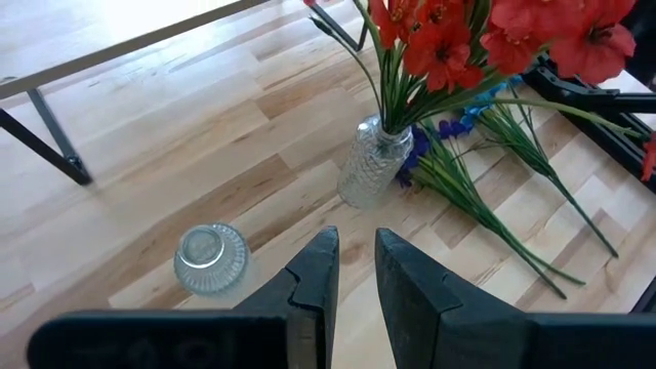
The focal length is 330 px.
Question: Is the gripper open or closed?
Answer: Slightly open

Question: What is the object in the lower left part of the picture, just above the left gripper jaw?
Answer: A clear glass container

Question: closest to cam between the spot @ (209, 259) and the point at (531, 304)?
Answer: The spot @ (209, 259).

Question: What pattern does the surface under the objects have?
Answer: Wood-grain planks

